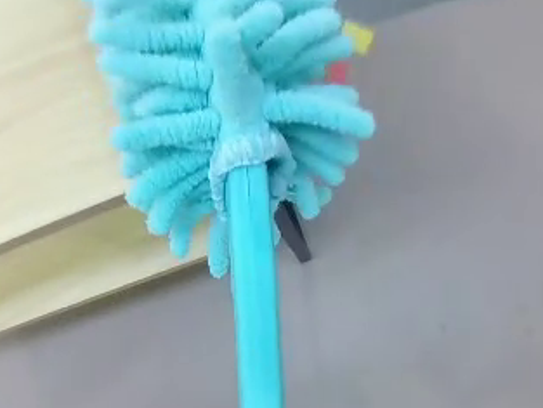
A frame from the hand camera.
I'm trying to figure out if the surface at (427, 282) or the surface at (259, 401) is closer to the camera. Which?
the surface at (259, 401)
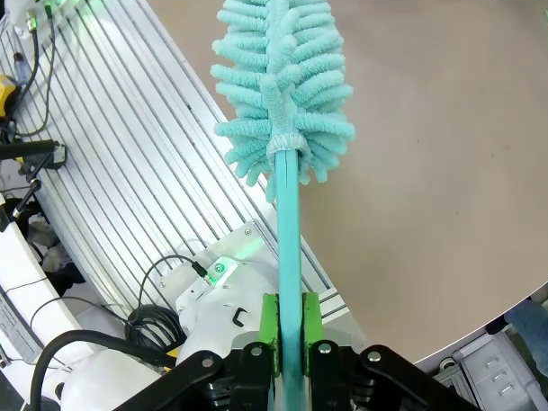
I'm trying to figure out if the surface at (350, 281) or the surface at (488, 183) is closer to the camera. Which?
the surface at (488, 183)
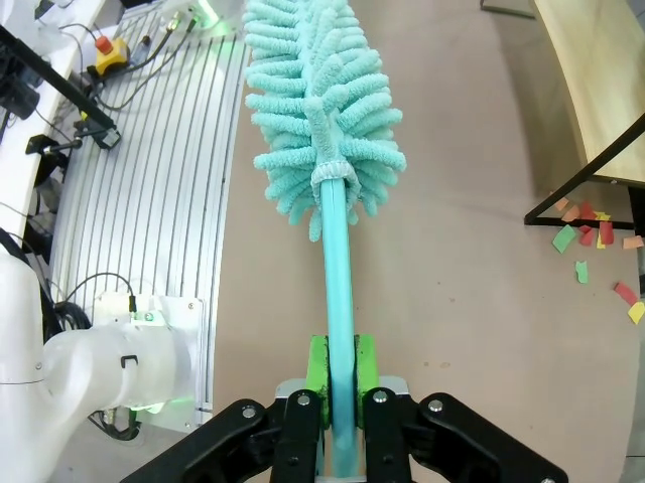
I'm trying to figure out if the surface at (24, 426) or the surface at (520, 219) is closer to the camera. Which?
the surface at (24, 426)
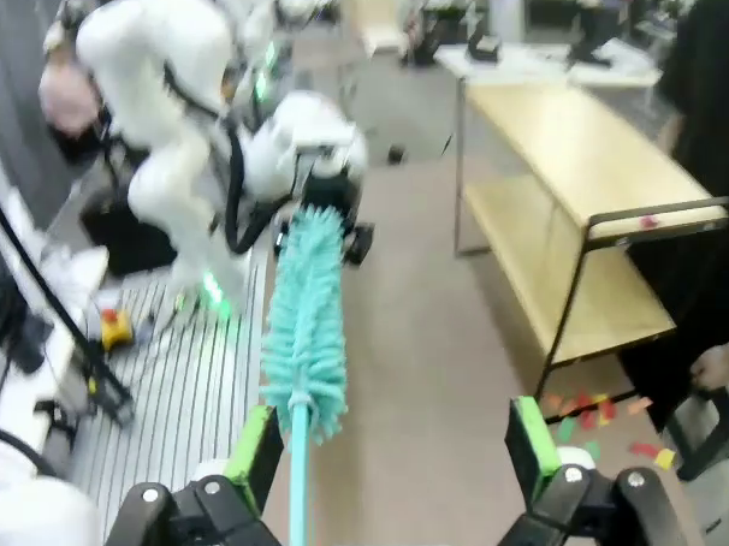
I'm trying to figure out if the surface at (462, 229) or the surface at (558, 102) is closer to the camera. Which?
the surface at (558, 102)
